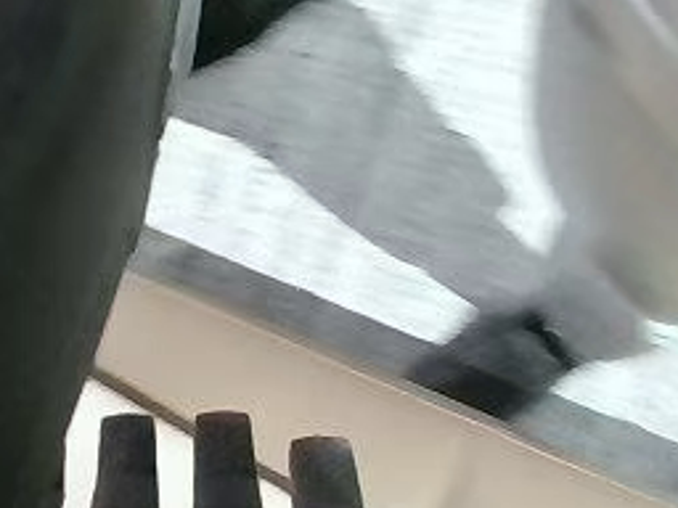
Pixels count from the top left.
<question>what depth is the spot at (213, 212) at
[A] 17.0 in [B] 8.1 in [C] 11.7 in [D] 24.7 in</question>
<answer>D</answer>
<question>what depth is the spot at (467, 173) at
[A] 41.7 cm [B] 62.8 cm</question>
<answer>B</answer>
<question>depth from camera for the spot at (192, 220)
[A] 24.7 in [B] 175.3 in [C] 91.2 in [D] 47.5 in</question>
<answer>A</answer>
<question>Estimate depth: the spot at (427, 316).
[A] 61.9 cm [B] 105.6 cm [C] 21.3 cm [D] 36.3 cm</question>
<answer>A</answer>
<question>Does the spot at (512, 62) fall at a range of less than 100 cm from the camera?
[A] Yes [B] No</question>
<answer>A</answer>
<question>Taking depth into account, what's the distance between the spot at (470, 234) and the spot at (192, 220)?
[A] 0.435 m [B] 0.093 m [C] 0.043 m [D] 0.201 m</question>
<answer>D</answer>
